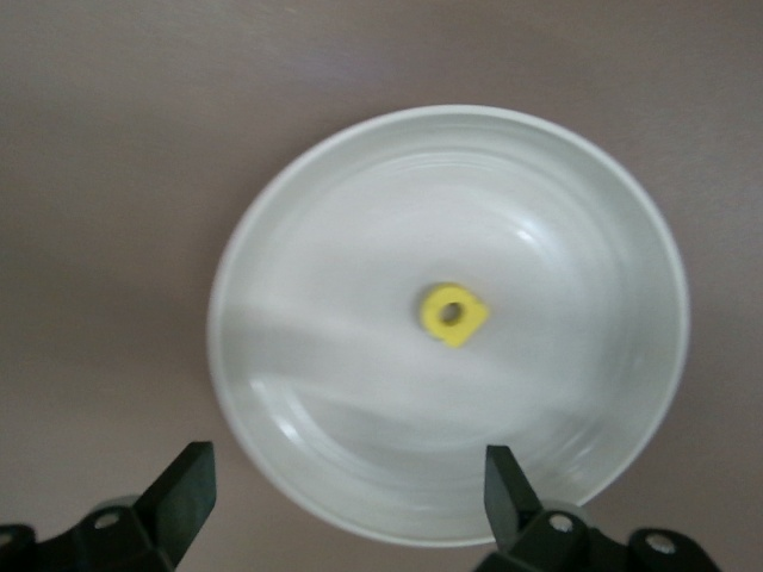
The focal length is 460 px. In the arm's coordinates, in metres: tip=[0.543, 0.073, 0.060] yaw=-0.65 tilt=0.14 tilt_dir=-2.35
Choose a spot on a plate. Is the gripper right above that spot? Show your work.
Plate: pixel (370, 416)
Where the gripper would land: (362, 383)
Gap right in the picture ≈ 0.003 m
Gap up in the picture ≈ -0.018 m
Picture right, in the arm's axes = (cos(yaw), sin(yaw)) = (cos(-0.65), sin(-0.65)) = (0.796, -0.605)
Picture up, in the arm's axes = (-sin(yaw), cos(yaw)) = (0.605, 0.796)
Move = gap right × picture right + gap up × picture up = 0.003 × (0.796, -0.605) + (-0.018) × (0.605, 0.796) = (-0.009, -0.016) m
Goal = tip + move = (0.543, 0.073) + (-0.009, -0.016) = (0.534, 0.057) m
Length of the move = √((-0.009)² + (-0.016)²) = 0.018 m
Lined up (within 0.02 m)? 0.018 < 0.02, so yes
